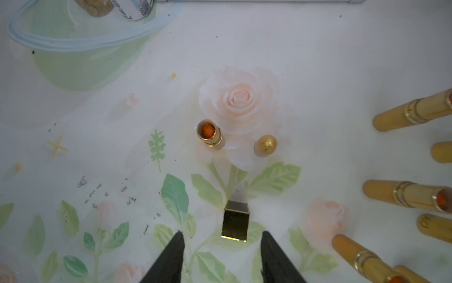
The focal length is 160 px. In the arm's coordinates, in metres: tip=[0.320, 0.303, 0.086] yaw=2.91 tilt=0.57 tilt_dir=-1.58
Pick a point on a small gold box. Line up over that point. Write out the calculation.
Small gold box: pixel (236, 218)
Spot straight below the gripper: (229, 215)
Gap right in the picture ≈ 0.006 m
Gap up in the picture ≈ -0.002 m
Picture right, in the arm's axes = (cos(yaw), sin(yaw)) = (cos(2.91), sin(2.91)) = (-0.973, 0.230)
Picture up, in the arm's axes = (-sin(yaw), cos(yaw)) = (-0.230, -0.973)
Move = gap right × picture right + gap up × picture up = 0.006 × (-0.973, 0.230) + (-0.002) × (-0.230, -0.973) = (-0.005, 0.003) m
Goal = tip + move = (0.320, 0.303) + (-0.005, 0.003) = (0.315, 0.306) m
Length of the move = √((-0.005)² + 0.003²) = 0.006 m
Already lined up (within 0.02 m)? 0.006 < 0.02, so yes
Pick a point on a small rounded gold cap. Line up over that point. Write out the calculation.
Small rounded gold cap: pixel (266, 145)
Spot straight below the gripper: (229, 215)
Gap right in the picture ≈ 0.033 m
Gap up in the picture ≈ 0.057 m
Picture right, in the arm's axes = (cos(yaw), sin(yaw)) = (cos(2.91), sin(2.91)) = (-0.973, 0.230)
Picture up, in the arm's axes = (-sin(yaw), cos(yaw)) = (-0.230, -0.973)
Move = gap right × picture right + gap up × picture up = 0.033 × (-0.973, 0.230) + 0.057 × (-0.230, -0.973) = (-0.045, -0.048) m
Goal = tip + move = (0.320, 0.303) + (-0.045, -0.048) = (0.275, 0.255) m
Length of the move = √((-0.045)² + (-0.048)²) = 0.066 m
Already lined up (within 0.02 m)? 0.066 ≥ 0.02, so no
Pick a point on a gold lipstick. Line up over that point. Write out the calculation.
Gold lipstick: pixel (404, 193)
Spot straight below the gripper: (229, 215)
Gap right in the picture ≈ 0.135 m
Gap up in the picture ≈ 0.023 m
Picture right, in the arm's axes = (cos(yaw), sin(yaw)) = (cos(2.91), sin(2.91)) = (-0.973, 0.230)
Picture up, in the arm's axes = (-sin(yaw), cos(yaw)) = (-0.230, -0.973)
Move = gap right × picture right + gap up × picture up = 0.135 × (-0.973, 0.230) + 0.023 × (-0.230, -0.973) = (-0.137, 0.009) m
Goal = tip + move = (0.320, 0.303) + (-0.137, 0.009) = (0.183, 0.312) m
Length of the move = √((-0.137)² + 0.009²) = 0.137 m
Already lined up (within 0.02 m)? 0.137 ≥ 0.02, so no
